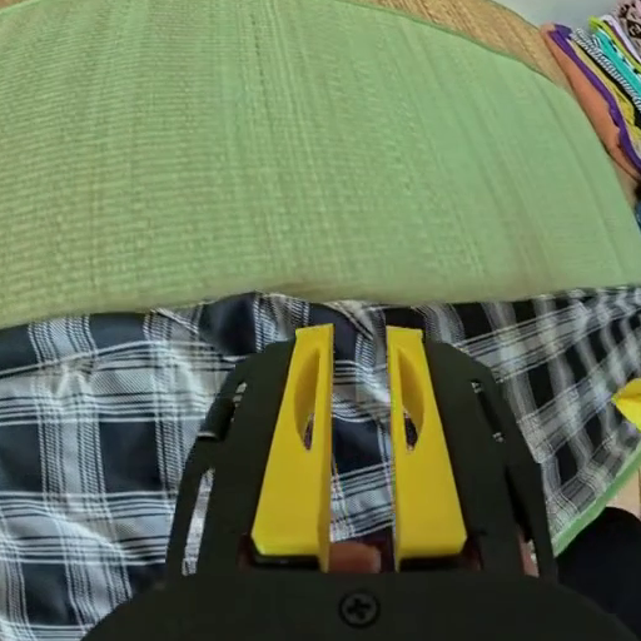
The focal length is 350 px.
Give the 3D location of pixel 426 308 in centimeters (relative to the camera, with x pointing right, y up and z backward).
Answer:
(8.5, 1.0, -27.2)

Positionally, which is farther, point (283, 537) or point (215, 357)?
point (215, 357)

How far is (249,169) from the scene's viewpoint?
0.871 feet

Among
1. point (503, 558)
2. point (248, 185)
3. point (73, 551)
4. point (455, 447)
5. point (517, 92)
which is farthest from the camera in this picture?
point (517, 92)

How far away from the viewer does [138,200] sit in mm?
234

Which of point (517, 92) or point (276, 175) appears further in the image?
point (517, 92)

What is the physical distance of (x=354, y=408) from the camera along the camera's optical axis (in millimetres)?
220

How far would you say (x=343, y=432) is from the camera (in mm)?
218

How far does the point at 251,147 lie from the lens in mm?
271

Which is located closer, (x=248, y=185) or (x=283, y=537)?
(x=283, y=537)

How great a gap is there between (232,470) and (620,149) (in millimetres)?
849

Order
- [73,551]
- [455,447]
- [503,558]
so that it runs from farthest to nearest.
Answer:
1. [73,551]
2. [455,447]
3. [503,558]

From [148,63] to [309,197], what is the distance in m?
0.213

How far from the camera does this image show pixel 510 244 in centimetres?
33.5

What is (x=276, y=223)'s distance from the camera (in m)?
0.261

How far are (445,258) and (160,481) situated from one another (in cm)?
28.4

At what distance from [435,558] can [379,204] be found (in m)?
0.282

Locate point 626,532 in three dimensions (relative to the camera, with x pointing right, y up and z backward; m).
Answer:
(0.357, -0.248, -0.261)

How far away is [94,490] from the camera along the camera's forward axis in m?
0.172

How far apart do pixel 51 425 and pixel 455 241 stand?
13.77 inches

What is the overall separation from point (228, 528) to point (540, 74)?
2.685ft

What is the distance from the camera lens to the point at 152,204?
0.778 ft

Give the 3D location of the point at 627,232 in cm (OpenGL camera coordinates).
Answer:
(53.7, 16.9, -45.9)
